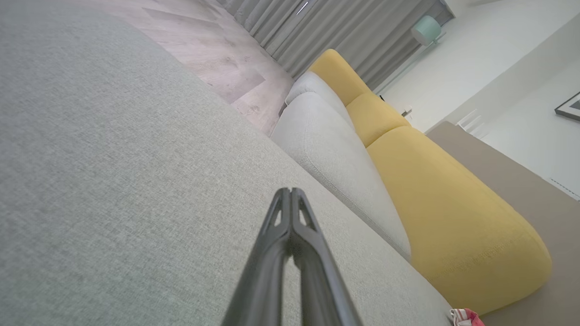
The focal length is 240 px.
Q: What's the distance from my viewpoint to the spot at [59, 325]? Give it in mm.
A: approximately 96 millimeters
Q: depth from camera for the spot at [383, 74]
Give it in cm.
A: approximately 343.6 centimeters
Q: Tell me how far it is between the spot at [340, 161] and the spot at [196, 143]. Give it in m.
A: approximately 0.551 meters
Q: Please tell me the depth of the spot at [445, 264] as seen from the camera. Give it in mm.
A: approximately 732 millimeters
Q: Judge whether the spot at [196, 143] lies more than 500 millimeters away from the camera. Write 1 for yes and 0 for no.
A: 0
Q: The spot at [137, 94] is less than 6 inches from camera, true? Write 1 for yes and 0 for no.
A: 0
